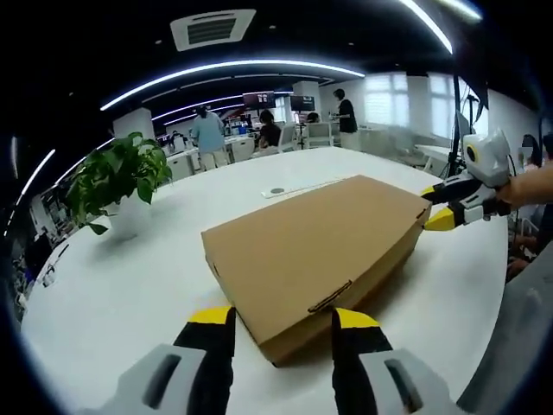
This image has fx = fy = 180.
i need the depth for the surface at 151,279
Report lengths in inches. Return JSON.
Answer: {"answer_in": 10.3}
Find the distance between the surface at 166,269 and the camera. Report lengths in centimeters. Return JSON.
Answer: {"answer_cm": 28.4}
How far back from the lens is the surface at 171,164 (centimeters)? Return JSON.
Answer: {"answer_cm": 244.5}
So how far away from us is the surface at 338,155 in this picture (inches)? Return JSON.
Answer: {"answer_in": 36.3}
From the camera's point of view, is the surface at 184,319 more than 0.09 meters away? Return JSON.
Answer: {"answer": true}
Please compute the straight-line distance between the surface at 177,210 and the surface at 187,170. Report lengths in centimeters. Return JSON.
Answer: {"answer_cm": 261.0}
